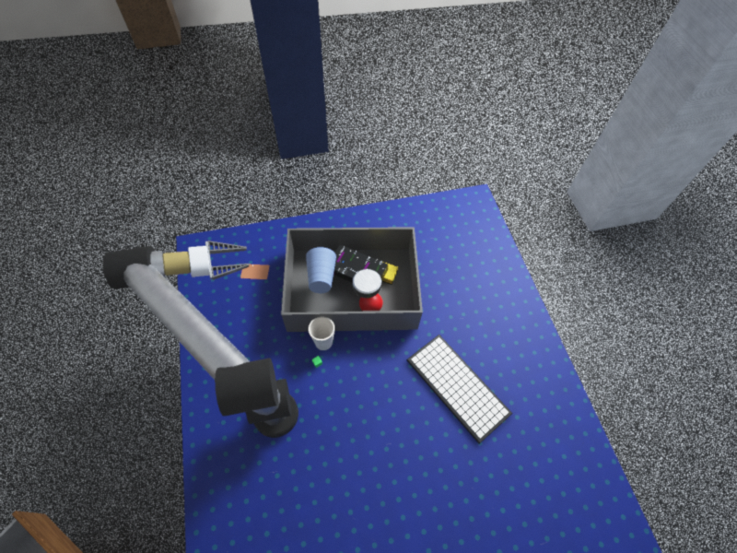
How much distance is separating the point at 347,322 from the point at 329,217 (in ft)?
1.461

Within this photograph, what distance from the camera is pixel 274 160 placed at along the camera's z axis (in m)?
2.687

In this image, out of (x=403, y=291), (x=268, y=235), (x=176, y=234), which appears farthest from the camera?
(x=176, y=234)

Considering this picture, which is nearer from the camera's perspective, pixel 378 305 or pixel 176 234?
pixel 378 305

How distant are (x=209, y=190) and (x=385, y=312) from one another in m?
1.665

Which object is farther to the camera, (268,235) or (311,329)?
(268,235)

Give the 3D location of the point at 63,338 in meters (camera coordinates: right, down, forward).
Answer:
(-1.390, 0.283, 2.103)

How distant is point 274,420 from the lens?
1193 mm

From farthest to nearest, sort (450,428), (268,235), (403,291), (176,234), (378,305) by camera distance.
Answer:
(176,234)
(268,235)
(403,291)
(378,305)
(450,428)

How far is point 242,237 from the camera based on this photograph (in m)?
1.577

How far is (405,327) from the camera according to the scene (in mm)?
1403

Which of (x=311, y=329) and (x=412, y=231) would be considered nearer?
(x=311, y=329)

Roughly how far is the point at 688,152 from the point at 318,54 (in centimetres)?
173.8

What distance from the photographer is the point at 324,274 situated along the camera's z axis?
4.386ft

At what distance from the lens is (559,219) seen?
2516mm

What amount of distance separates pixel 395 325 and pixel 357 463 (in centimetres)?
39.9

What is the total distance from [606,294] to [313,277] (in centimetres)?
164.5

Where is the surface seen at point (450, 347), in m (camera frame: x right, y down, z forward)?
(0.245, 0.213, 1.375)

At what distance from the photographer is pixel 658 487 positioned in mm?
1844

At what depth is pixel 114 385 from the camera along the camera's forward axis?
199.9 centimetres

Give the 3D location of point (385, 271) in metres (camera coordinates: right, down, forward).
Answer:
(0.053, -0.016, 1.443)

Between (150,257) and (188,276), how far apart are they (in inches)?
14.62

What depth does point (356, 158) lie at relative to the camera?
2.710m
